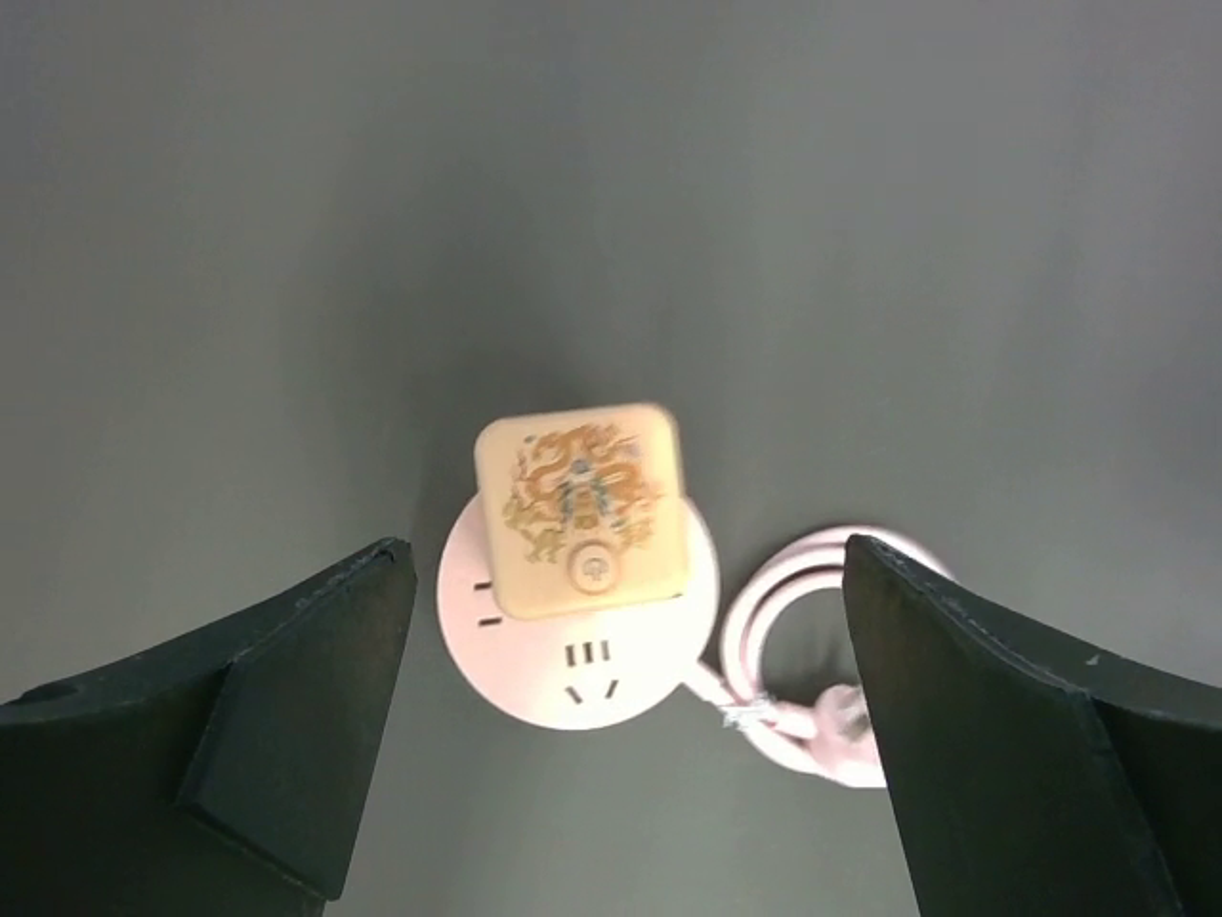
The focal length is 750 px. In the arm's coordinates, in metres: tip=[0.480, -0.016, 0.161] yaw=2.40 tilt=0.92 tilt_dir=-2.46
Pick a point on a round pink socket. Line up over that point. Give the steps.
Round pink socket: pixel (573, 660)
Spot straight below the gripper: (589, 537)
Gap right in the picture ≈ 0.002 m
Gap up in the picture ≈ -0.048 m
Picture right, in the arm's axes = (cos(yaw), sin(yaw)) = (cos(2.40), sin(2.40)) = (-0.737, 0.675)
Picture up, in the arm's axes = (-sin(yaw), cos(yaw)) = (-0.675, -0.737)
Move = gap right * picture right + gap up * picture up = 0.002 * (-0.737, 0.675) + (-0.048) * (-0.675, -0.737) = (0.031, 0.037) m
Target = tip + move = (0.480, -0.016) + (0.031, 0.037) = (0.511, 0.021) m
Length of the move = sqrt(0.031^2 + 0.037^2) = 0.048 m
Lined up already (within 0.02 m)? 0.048 >= 0.02, so no
